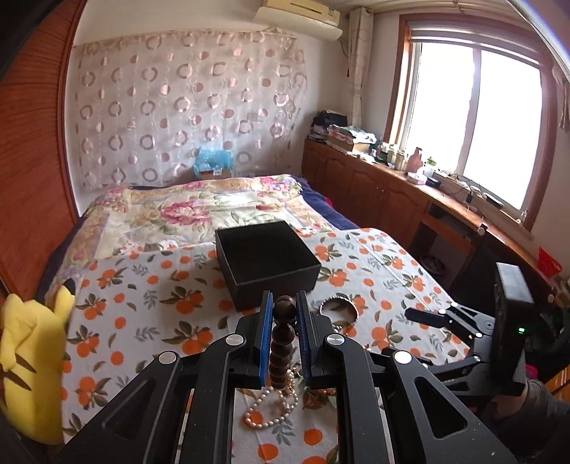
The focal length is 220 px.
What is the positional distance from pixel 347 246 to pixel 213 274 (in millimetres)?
282

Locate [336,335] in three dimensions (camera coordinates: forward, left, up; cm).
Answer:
(8.1, -2.1, -3.7)

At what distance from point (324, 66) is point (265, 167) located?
1316 millimetres

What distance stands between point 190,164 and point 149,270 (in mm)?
1848

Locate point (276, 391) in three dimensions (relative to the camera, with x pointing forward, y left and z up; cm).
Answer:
(20.5, 0.9, -16.6)

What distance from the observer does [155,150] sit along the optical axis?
1.607 meters

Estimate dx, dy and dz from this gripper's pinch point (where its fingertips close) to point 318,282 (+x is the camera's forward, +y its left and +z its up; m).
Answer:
(0.229, -0.057, -0.032)

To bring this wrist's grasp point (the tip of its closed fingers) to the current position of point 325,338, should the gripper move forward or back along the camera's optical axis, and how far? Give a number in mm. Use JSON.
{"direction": "back", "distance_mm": 51}

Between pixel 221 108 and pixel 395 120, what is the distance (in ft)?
5.258

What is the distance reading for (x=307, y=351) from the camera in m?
0.077

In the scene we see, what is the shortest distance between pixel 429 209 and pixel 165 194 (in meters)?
1.645

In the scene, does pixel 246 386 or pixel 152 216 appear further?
pixel 152 216

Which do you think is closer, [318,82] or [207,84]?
[207,84]

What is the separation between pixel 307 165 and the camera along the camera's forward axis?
225.6 cm

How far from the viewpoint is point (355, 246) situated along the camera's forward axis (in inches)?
18.19

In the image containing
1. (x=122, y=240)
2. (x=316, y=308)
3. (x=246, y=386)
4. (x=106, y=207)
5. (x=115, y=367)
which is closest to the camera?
(x=246, y=386)

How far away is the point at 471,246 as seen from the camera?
0.915 metres

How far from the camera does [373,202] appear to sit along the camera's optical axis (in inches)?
61.32

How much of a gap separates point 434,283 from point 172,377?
49.3 centimetres

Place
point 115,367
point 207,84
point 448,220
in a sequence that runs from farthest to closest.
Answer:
1. point 207,84
2. point 448,220
3. point 115,367

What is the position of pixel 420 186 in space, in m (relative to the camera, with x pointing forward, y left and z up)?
(1.237, -0.914, 0.383)

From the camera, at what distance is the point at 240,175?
210.2 centimetres

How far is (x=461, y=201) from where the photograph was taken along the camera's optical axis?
3.843 feet

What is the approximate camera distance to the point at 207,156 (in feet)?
6.103

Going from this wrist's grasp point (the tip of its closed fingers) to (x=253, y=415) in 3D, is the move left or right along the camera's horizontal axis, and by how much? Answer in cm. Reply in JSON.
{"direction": "left", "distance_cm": 3.3}

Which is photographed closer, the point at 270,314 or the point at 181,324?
the point at 270,314

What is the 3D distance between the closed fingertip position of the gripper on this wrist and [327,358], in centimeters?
6.0
